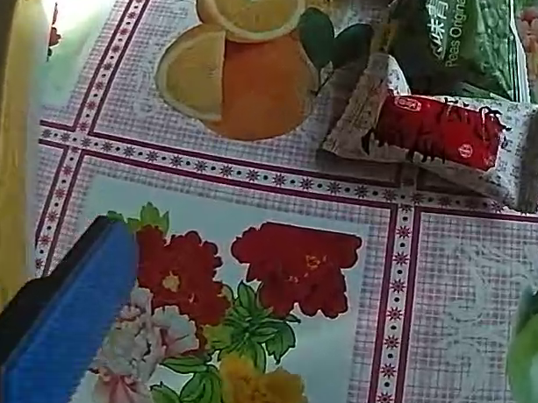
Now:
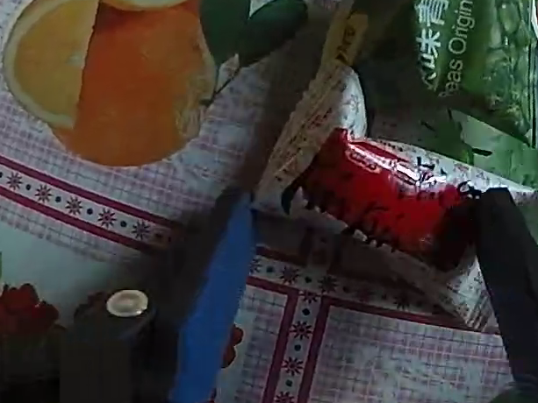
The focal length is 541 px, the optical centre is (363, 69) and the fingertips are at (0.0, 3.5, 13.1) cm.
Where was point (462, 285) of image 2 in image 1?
[503, 179]
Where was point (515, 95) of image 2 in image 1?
[498, 66]
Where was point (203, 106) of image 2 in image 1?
[313, 95]
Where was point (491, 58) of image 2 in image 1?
[478, 39]
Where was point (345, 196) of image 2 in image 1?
[402, 130]
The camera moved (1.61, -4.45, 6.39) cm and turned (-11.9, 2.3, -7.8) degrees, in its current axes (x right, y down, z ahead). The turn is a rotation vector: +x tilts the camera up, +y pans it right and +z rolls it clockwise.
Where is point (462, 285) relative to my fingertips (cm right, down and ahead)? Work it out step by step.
Same point in image 1: (503, 179)
Lens distortion: large, but it mostly cancels out here
Corrected for the turn = (503, 179) rotated by (11.9, -2.3, 7.8) degrees = (469, 81)
Shift in y = 81 - 285 = -204 px
Pixels from centre = 81 - 69 = 12 px
Depth = (focal length · move down - pixels from centre · move ahead) / shift = (541 · (-4.45) - 12 · 6.39) / (-204) = (-2407.45 - 76.68) / (-204) = -2484.13 / (-204) = 12.2 cm
Right of the camera ≈ 2.4 cm
Down from the camera ≈ 5.2 cm
Offset = (right, down, depth) - fingertips = (2.4, 5.2, 12.2) - (0.0, 3.5, 13.1) = (2.4, 1.7, -0.9) cm
Between the fingers? maybe
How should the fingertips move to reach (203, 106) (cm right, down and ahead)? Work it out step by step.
Same point in image 1: (313, 95)
Lens distortion: small
Corrected for the turn = (313, 95) rotated by (11.9, -2.3, 7.8) degrees = (295, -27)
Shift in y = -27 - 106 = -133 px
Pixels from centre = -27 - 69 = -96 px
Depth = (focal length · move down - pixels from centre · move ahead) / shift = (541 · (-4.45) - (-96) · 6.39) / (-133) = (-2407.45 - (-613.44)) / (-133) = -1794.01 / (-133) = 13.5 cm
Right of the camera = (x - centre x) · depth / focal length = (203 - 363) · 13.5 / 541 = -4.0 cm
Down from the camera = (y - centre y) · depth / focal length = (106 - 69) · 13.5 / 541 = 0.9 cm
Offset = (right, down, depth) - fingertips = (-4.0, 0.9, 13.5) - (0.0, 3.5, 13.1) = (-4.0, -2.6, 0.4) cm
Between the fingers? no
